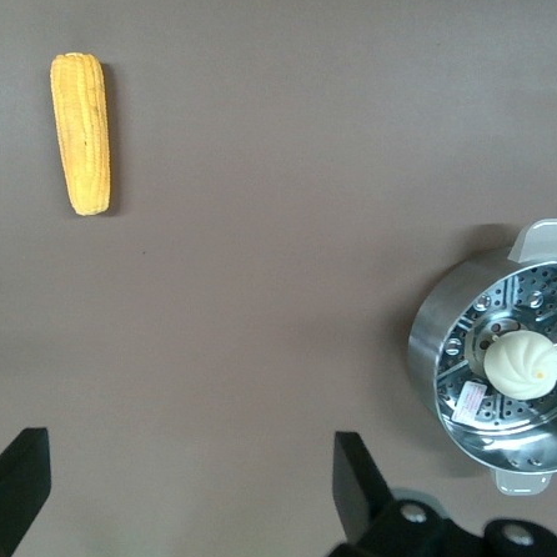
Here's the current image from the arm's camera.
The physical width of the corn comes out to 47 mm.
The corn sits 457 mm from the camera.
The actual length of the corn is close to 155 mm.
